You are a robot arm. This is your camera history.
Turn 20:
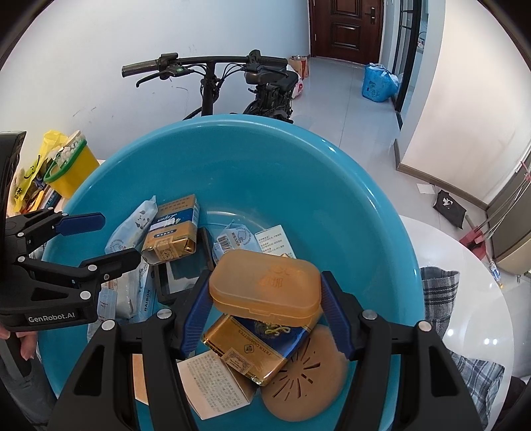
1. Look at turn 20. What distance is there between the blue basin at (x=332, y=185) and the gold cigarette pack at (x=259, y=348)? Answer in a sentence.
Going straight from the blue basin at (x=332, y=185) to the gold cigarette pack at (x=259, y=348) covers 12.6 cm.
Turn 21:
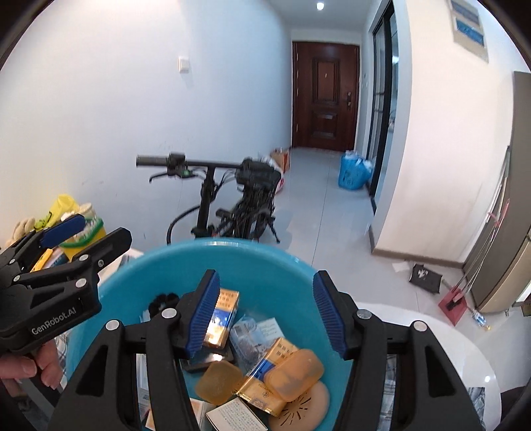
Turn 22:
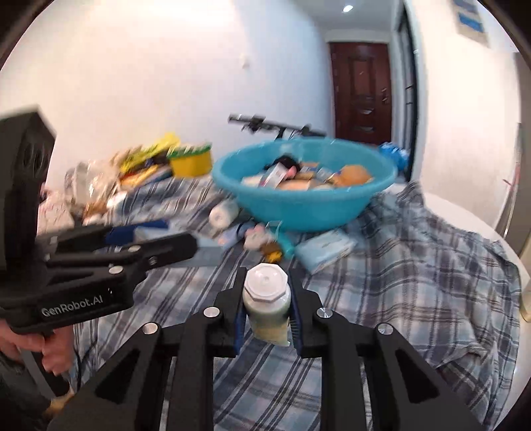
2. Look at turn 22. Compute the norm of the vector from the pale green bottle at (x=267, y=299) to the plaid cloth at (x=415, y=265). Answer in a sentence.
The distance of the pale green bottle at (x=267, y=299) from the plaid cloth at (x=415, y=265) is about 20.0 cm.
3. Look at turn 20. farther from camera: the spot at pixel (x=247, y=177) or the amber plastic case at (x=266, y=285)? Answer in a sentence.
Comparing how far the spot at pixel (x=247, y=177) and the amber plastic case at (x=266, y=285) are from the camera, the farther is the spot at pixel (x=247, y=177).
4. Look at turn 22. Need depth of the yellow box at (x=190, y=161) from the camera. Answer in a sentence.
The distance between the lens and the yellow box at (x=190, y=161) is 58.1 cm.
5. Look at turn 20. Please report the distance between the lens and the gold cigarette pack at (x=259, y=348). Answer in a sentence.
Relative to the camera, the gold cigarette pack at (x=259, y=348) sits at a depth of 11.9 cm.
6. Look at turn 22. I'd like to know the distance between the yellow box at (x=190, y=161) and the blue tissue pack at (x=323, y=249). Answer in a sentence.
The estimated distance from the blue tissue pack at (x=323, y=249) to the yellow box at (x=190, y=161) is 49.5 cm.
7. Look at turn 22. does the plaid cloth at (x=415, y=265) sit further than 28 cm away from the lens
no
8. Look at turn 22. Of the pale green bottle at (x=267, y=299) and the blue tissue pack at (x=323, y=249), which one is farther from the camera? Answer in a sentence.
Of the pair the blue tissue pack at (x=323, y=249) and the pale green bottle at (x=267, y=299), the one farther out is the blue tissue pack.
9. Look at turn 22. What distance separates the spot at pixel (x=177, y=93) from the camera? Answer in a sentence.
The spot at pixel (x=177, y=93) has a depth from the camera of 78.4 cm.
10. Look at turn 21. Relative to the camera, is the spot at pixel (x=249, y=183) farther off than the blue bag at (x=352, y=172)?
no
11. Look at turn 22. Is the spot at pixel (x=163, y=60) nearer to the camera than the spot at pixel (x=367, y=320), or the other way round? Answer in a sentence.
Comparing how far the spot at pixel (x=367, y=320) and the spot at pixel (x=163, y=60) are from the camera, the nearer is the spot at pixel (x=367, y=320).
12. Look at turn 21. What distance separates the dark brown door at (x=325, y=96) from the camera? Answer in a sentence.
The distance between the camera and the dark brown door at (x=325, y=96) comes out to 298.4 cm.
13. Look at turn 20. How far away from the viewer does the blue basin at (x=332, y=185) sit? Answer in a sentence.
The distance between the camera and the blue basin at (x=332, y=185) comes out to 14.3 cm.
